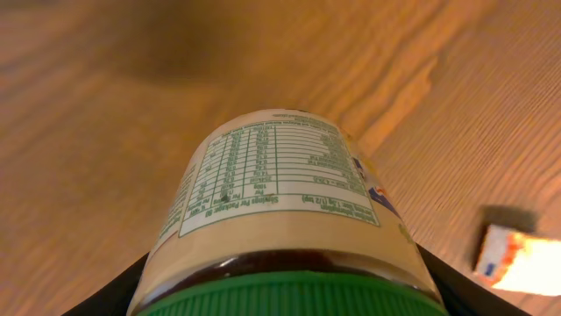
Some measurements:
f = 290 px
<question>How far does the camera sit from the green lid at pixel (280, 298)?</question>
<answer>4.5 centimetres</answer>
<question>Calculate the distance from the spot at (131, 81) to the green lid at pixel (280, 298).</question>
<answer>21.6 centimetres</answer>
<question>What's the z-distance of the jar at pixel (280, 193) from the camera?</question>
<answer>6.1 centimetres</answer>
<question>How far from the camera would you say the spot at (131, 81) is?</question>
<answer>21.3 centimetres</answer>
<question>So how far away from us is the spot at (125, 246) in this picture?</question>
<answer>21.6 centimetres</answer>
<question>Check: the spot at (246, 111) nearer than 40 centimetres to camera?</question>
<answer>yes</answer>
